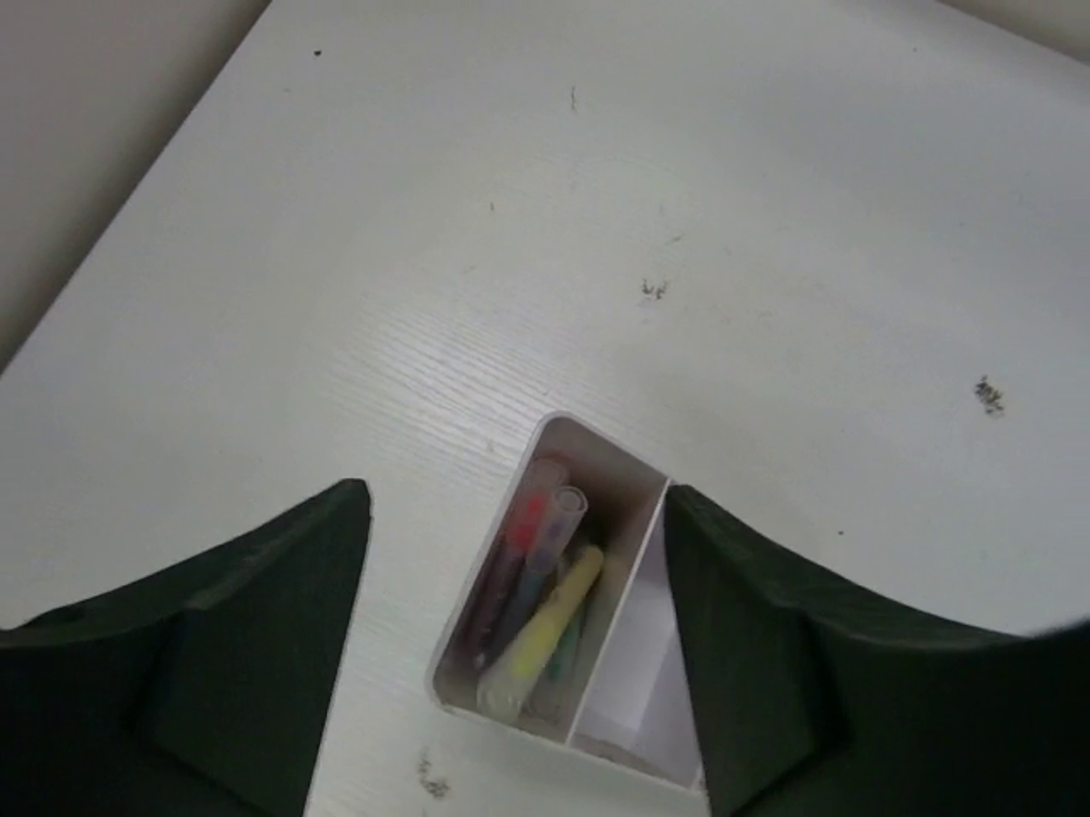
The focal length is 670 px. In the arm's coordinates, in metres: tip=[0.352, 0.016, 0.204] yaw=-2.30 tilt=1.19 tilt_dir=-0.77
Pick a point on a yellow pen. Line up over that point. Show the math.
Yellow pen: at (504, 688)
Going straight down, the gripper lands at: (483, 567)
Error right in the image ≈ 0.005 m
Error up in the image ≈ -0.046 m
Image right, in the arm's axes = (cos(yaw), sin(yaw)) = (cos(-2.30), sin(-2.30)) = (-0.666, -0.746)
Image up, in the arm's axes = (-sin(yaw), cos(yaw)) = (0.746, -0.666)
Move = error right × image right + error up × image up = 0.005 × (-0.666, -0.746) + (-0.046) × (0.746, -0.666) = (-0.038, 0.027) m
Target = tip + move = (0.352, 0.016) + (-0.038, 0.027) = (0.314, 0.043) m
Distance to move = √((-0.038)² + 0.027²) = 0.047 m
Lined up before moving (within 0.02 m)? 0.047 ≥ 0.02, so no
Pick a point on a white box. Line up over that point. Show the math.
White box: at (622, 715)
Going straight down, the gripper lands at: (483, 567)
Error right in the image ≈ 0.068 m
Error up in the image ≈ -0.067 m
Image right, in the arm's axes = (cos(yaw), sin(yaw)) = (cos(-2.30), sin(-2.30)) = (-0.666, -0.746)
Image up, in the arm's axes = (-sin(yaw), cos(yaw)) = (0.746, -0.666)
Move = error right × image right + error up × image up = 0.068 × (-0.666, -0.746) + (-0.067) × (0.746, -0.666) = (-0.095, -0.006) m
Target = tip + move = (0.352, 0.016) + (-0.095, -0.006) = (0.257, 0.010) m
Distance to move = √((-0.095)² + (-0.006)²) = 0.095 m
Lined up before moving (within 0.02 m)? 0.095 ≥ 0.02, so no
